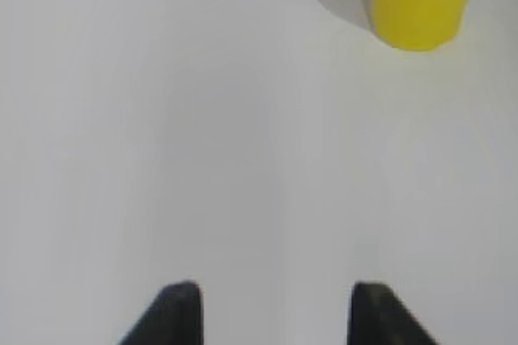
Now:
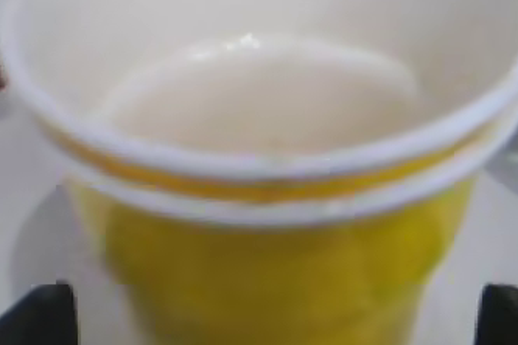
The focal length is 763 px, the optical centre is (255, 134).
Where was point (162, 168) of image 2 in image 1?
out of view
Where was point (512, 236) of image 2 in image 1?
out of view
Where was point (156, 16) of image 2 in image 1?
out of view
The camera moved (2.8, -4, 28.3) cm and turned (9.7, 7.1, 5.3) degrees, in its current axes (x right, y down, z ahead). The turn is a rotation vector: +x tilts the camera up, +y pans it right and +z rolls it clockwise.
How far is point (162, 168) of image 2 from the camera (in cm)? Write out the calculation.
Match in image 1: out of view, so can't triangulate
Estimated depth ≈ 8.4 cm
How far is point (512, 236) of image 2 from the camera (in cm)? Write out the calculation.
Match in image 1: out of view, so can't triangulate
Estimated depth ≈ 17.8 cm
